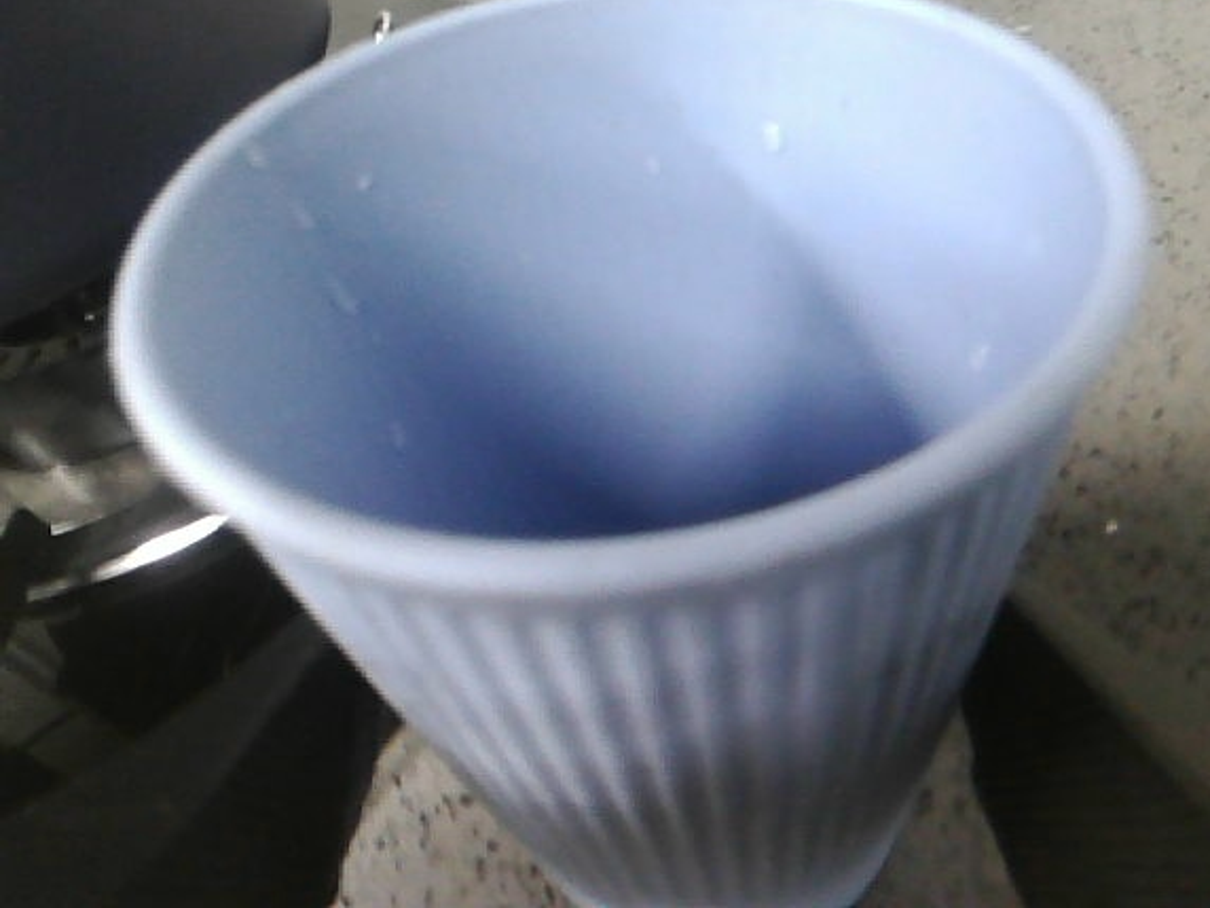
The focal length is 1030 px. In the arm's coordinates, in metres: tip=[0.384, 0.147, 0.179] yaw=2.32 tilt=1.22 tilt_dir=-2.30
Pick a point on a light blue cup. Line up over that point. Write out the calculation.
Light blue cup: at (631, 337)
Spot straight below the gripper: (792, 863)
Error right in the image ≈ -0.002 m
Error up in the image ≈ 0.036 m
Image right, in the arm's axes = (cos(yaw), sin(yaw)) = (cos(2.32), sin(2.32)) = (-0.681, 0.732)
Image up, in the arm's axes = (-sin(yaw), cos(yaw)) = (-0.732, -0.681)
Move = error right * image right + error up * image up = -0.002 * (-0.681, 0.732) + 0.036 * (-0.732, -0.681) = (-0.025, -0.026) m
Target = tip + move = (0.384, 0.147) + (-0.025, -0.026) = (0.359, 0.121) m
Distance to move = sqrt((-0.025)^2 + (-0.026)^2) = 0.036 m
Lined up to begin with (within 0.02 m)? 0.036 >= 0.02, so no
